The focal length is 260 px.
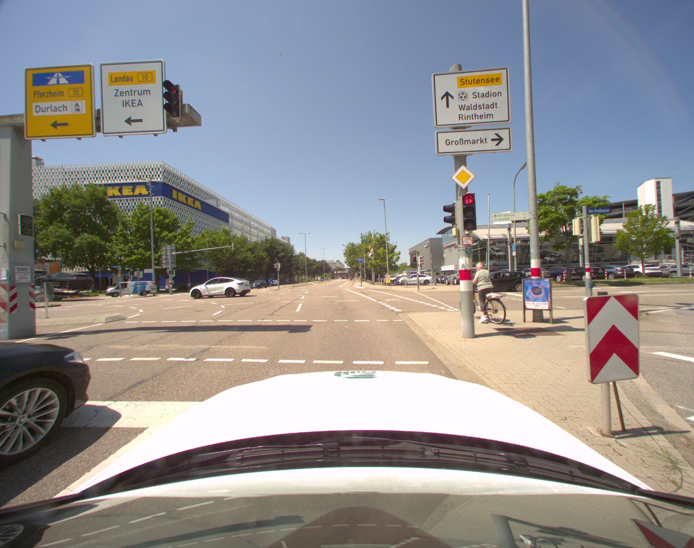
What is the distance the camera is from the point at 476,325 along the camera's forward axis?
7126 millimetres

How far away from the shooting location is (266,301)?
15.2 metres

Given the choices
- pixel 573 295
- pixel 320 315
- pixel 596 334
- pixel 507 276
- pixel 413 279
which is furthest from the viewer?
pixel 413 279

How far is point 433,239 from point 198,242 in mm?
59400

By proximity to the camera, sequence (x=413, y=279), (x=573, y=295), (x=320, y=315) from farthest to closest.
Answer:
1. (x=413, y=279)
2. (x=573, y=295)
3. (x=320, y=315)

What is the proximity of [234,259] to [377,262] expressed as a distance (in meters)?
35.4

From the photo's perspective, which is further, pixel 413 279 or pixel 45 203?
pixel 45 203

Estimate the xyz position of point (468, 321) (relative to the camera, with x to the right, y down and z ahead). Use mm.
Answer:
(3467, 1451, 7733)

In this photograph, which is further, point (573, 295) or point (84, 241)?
point (84, 241)

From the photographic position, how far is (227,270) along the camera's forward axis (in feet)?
208

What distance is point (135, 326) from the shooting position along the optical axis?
8.26 metres

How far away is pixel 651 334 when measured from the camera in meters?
5.74

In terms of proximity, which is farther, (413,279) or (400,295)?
(413,279)

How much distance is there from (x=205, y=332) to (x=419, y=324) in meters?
6.02

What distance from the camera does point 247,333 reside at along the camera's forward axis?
679 cm

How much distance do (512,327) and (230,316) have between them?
9354 millimetres

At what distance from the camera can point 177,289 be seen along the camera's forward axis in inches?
2006

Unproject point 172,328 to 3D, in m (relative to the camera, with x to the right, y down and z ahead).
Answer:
(-5.23, 1.63, 7.58)

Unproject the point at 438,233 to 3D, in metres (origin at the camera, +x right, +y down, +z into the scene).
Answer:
(21.82, -9.64, 65.68)

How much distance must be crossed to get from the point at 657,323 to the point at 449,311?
5.22 meters

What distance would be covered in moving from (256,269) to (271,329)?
74749 millimetres

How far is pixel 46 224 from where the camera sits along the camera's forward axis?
4308 centimetres

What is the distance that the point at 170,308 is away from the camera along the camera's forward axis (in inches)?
537
